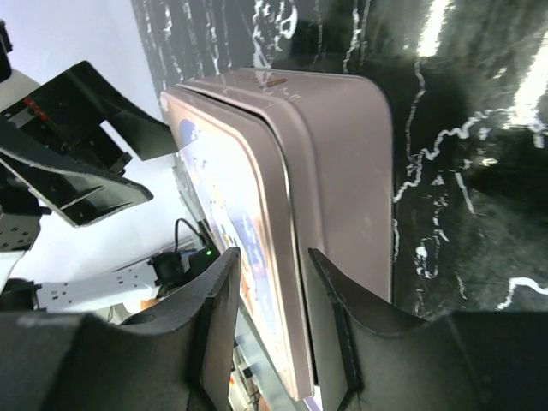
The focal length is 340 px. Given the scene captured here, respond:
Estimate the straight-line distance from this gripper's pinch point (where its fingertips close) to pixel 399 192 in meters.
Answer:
0.07

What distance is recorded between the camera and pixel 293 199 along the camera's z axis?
13.9 cm

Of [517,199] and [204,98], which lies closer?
[517,199]

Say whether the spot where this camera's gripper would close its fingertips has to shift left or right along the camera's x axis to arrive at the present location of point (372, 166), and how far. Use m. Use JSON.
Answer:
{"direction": "right", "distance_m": 0.046}

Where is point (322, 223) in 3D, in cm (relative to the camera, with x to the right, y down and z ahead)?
(2.0, 0.6, 15.1)

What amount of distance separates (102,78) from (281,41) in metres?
0.18

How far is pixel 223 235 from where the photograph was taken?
0.27 meters

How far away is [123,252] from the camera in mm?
1011

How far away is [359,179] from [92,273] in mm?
1054

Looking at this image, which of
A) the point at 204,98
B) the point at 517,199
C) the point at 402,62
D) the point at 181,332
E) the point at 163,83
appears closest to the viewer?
the point at 181,332

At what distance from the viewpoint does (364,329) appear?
5.8cm

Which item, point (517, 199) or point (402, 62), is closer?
point (517, 199)

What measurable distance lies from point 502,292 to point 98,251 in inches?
40.59

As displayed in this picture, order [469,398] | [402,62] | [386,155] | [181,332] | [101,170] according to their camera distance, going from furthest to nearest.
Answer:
[101,170]
[386,155]
[402,62]
[181,332]
[469,398]

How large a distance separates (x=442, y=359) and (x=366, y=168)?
125mm

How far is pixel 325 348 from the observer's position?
0.10 meters

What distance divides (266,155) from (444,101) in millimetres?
70

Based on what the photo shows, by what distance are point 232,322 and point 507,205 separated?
0.11 meters

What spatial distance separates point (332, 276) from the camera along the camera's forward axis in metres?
0.10

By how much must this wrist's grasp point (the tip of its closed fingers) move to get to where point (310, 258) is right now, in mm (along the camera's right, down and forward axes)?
(15, 1, -12)

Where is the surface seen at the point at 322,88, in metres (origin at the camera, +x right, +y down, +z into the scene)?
(0.020, -0.055, 0.152)

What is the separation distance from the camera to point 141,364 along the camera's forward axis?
49 millimetres

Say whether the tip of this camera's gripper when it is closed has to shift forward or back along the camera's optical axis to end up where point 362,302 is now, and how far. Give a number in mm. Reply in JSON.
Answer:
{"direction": "back", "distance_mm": 65}

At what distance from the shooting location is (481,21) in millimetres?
104

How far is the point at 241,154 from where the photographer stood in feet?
0.45

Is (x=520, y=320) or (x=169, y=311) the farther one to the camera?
(x=169, y=311)

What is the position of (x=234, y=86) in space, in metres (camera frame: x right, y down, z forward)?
(-0.026, -0.073, 0.198)
